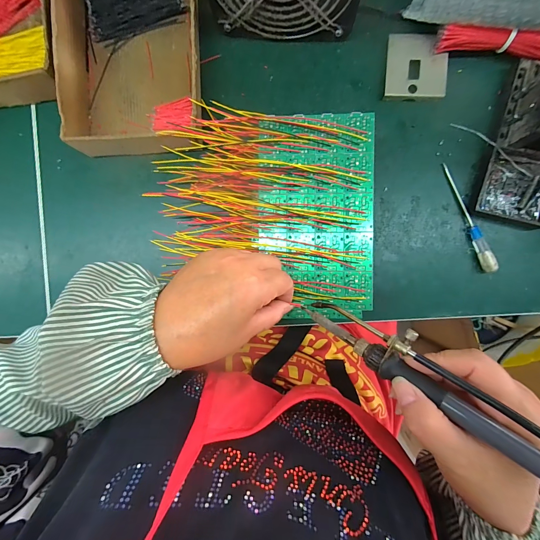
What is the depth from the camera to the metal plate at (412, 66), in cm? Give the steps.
Edge pixels: (416, 34), (416, 98)
Physical span across the line of sight: about 7.0 cm
Span in pixels = 98 - 34 = 64 px
Focal length: about 280 px
Distance = focal length * physical span / span in pixels = 280 * 7.0 / 64 = 30.6 cm
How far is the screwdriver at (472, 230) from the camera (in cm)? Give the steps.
Edge pixels: (442, 164), (495, 272)
Physical span across the line of sight: about 13.0 cm
Span in pixels = sqrt((495 - 442)^2 + (272 - 164)^2) = 120 px
Distance = focal length * physical span / span in pixels = 280 * 13.0 / 120 = 30.3 cm
